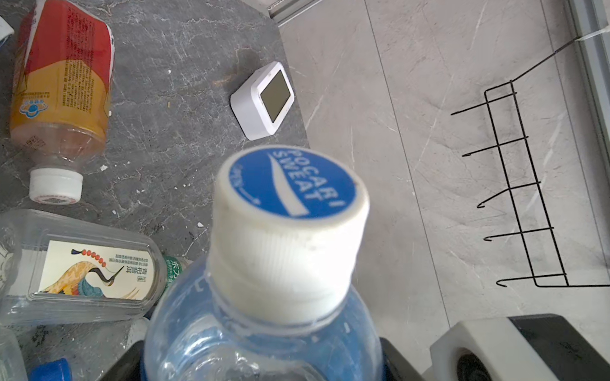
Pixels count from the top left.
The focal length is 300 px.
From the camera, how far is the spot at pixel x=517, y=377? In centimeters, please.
11 centimeters
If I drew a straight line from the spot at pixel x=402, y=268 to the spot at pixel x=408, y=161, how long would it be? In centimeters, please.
23 centimeters
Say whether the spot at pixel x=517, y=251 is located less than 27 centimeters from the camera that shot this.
no
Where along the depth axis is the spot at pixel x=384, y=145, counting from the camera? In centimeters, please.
69 centimeters
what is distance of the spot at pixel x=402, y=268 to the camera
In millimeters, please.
721 millimeters
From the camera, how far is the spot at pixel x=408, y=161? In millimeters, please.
677 millimeters
